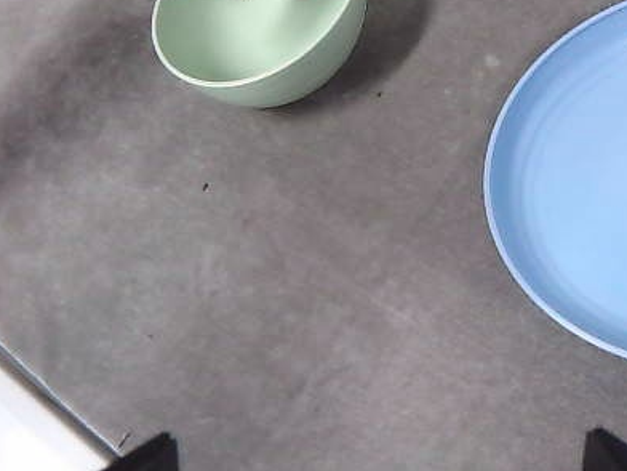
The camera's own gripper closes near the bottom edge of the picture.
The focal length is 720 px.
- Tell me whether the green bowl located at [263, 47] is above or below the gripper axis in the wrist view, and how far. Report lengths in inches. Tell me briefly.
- Around 1.7 inches up, I think.
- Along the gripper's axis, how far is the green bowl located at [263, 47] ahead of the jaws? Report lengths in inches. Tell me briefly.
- 15.4 inches in the pointing direction.
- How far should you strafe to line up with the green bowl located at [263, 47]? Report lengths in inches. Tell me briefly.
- Maybe 3.0 inches left.
